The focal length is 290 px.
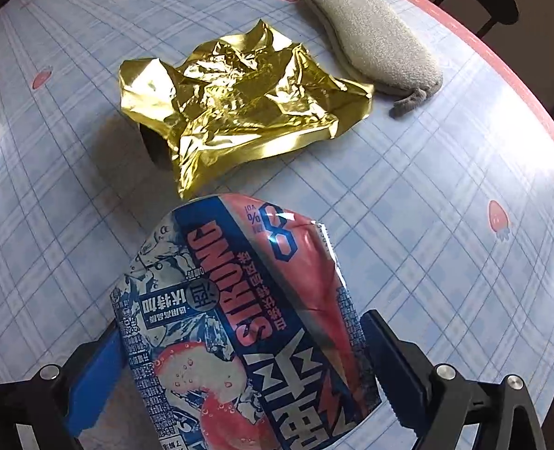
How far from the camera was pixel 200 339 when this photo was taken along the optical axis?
9.1 centimetres

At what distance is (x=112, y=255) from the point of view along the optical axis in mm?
144

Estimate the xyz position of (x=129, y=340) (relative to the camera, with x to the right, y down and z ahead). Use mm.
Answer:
(-55, 44, 90)

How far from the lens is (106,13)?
0.205 meters

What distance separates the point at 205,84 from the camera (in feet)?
0.492

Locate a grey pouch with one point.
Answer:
[376,45]

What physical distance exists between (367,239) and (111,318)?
5.98 inches

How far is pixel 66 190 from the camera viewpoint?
0.151m

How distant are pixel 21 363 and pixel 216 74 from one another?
23.6 centimetres

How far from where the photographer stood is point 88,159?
158mm

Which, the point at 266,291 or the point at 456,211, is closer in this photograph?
the point at 266,291

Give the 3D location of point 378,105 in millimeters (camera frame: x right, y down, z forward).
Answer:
(73, -84, 182)

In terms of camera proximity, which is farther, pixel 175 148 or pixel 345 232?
pixel 345 232

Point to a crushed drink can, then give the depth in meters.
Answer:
[247,341], 0.092 meters

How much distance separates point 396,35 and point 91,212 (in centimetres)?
26.3

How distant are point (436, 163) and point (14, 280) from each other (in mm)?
306

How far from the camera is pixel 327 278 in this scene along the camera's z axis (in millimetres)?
101

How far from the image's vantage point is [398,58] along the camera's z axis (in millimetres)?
174

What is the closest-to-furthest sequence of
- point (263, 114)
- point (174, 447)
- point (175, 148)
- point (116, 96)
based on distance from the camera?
point (174, 447) < point (175, 148) < point (263, 114) < point (116, 96)
